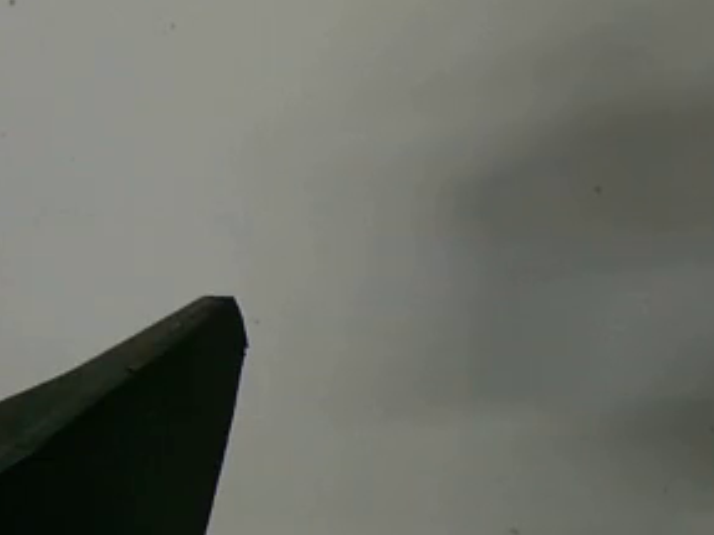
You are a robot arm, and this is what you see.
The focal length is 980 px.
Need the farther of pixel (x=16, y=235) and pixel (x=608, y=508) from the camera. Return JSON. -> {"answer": "pixel (x=16, y=235)"}
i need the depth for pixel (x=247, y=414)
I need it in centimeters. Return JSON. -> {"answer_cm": 29.1}
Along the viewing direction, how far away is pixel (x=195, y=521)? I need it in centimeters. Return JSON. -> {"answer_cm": 13.9}
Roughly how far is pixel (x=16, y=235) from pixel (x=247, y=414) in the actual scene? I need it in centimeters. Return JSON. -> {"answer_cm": 8.6}
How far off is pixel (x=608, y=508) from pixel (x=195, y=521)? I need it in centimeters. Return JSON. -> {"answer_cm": 13.7}
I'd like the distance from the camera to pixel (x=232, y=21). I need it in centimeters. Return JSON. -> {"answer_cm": 23.9}
